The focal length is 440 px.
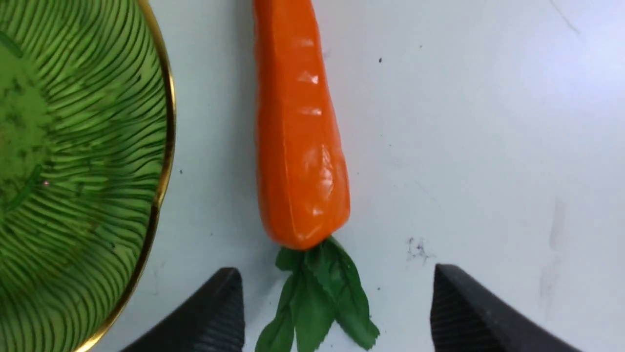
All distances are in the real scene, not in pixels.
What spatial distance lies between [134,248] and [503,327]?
15.9 cm

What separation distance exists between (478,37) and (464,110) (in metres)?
0.034

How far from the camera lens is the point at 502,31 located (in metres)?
0.212

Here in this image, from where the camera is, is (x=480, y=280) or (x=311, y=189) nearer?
(x=311, y=189)

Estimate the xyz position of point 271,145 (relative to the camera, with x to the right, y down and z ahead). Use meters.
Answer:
(-0.021, -0.016, 0.182)

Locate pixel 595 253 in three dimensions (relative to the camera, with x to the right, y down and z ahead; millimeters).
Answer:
(137, 35, 222)

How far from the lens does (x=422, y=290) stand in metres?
0.223

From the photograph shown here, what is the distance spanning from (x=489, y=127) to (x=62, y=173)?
0.676 feet

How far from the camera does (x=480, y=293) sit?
97 millimetres

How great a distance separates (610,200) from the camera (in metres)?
0.220

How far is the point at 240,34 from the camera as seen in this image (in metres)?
0.210

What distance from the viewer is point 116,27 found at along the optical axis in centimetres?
19.4

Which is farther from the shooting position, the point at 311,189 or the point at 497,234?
the point at 497,234

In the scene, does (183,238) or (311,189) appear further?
(183,238)

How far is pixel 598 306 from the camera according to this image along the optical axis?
22.5 cm

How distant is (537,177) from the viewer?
0.717 feet

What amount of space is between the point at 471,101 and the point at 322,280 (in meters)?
0.112

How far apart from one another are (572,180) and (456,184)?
5.7 centimetres

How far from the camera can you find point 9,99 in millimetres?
210

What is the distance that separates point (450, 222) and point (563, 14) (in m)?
0.112

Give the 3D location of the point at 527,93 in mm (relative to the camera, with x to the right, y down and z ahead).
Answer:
(99, -44, 215)
